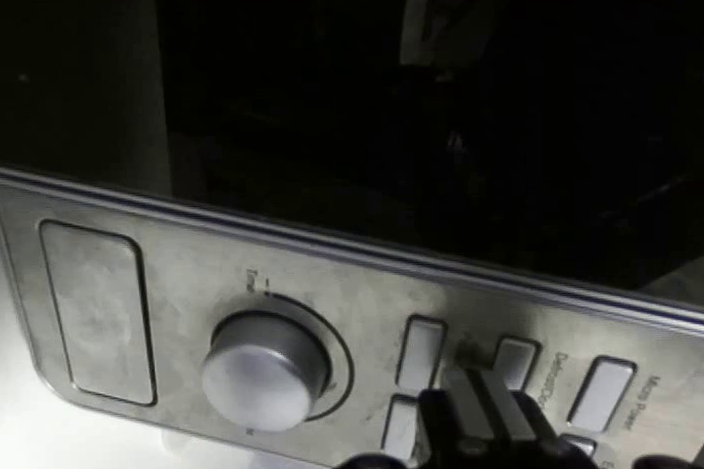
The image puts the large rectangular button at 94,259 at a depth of 185 mm.
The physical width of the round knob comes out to 29 mm.
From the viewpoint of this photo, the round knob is 178 mm away.
